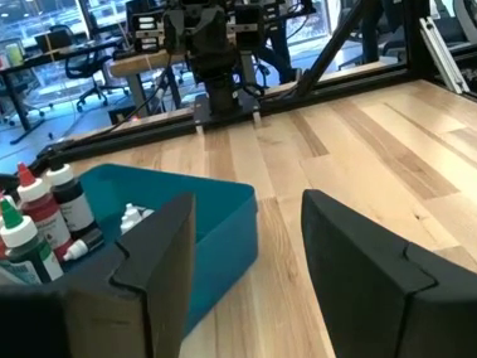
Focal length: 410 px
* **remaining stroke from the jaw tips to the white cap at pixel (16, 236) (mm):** 199
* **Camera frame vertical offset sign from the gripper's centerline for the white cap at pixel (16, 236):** down
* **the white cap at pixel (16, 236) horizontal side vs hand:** left
